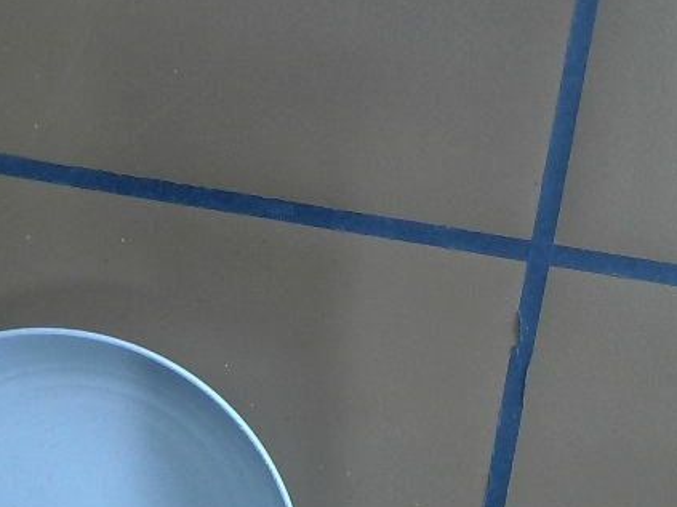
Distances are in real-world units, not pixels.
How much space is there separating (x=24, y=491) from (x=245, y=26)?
24.3cm

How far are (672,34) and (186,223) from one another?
0.239m

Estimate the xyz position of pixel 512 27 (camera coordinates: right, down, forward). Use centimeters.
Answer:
(7.9, -10.3, 33.1)

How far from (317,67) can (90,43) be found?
0.107m

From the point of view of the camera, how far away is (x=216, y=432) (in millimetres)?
342

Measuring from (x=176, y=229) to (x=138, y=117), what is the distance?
5.5 centimetres

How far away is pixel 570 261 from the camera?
0.336 m

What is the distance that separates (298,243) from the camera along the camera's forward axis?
0.347m

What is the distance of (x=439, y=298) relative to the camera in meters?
0.342

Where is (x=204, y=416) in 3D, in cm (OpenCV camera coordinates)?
(-6.1, 7.4, 34.2)

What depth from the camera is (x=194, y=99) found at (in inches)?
13.65

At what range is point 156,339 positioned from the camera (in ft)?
1.173

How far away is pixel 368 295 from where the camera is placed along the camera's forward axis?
13.59 inches

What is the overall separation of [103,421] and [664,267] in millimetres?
271

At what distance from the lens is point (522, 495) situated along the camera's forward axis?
34.5 cm

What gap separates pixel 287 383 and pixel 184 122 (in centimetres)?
13.1

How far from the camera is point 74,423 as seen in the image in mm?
356

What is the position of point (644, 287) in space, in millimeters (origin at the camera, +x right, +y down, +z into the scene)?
(140, 15, 333)
